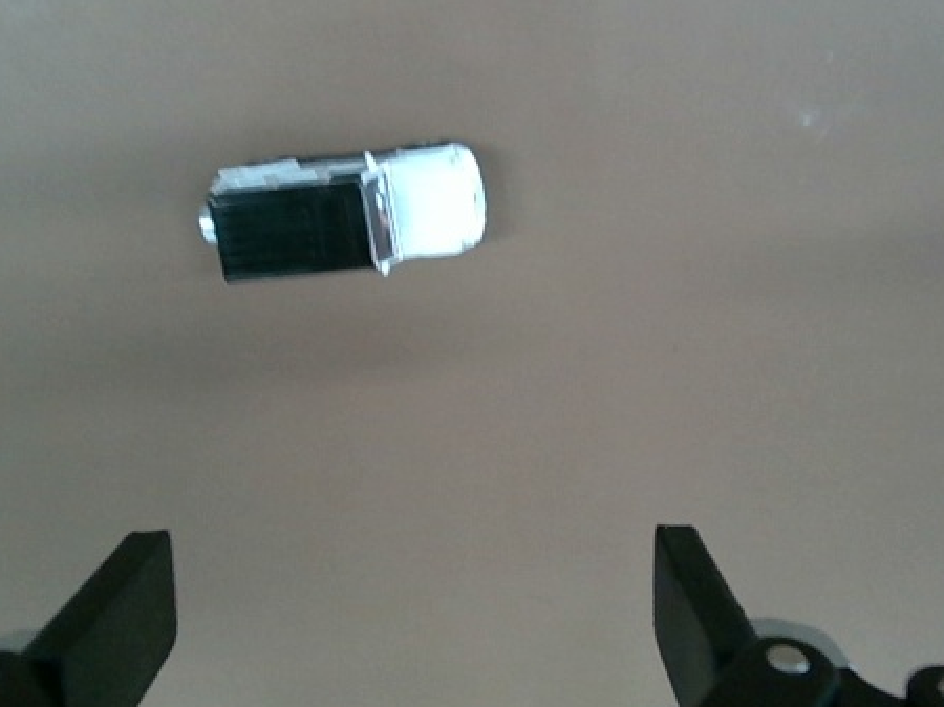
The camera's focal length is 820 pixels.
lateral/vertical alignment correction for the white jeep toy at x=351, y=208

4.3 cm left, then 5.6 cm up.

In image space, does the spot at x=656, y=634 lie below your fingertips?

Yes.

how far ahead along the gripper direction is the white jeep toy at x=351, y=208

20.7 cm.

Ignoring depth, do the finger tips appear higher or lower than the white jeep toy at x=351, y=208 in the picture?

Lower.

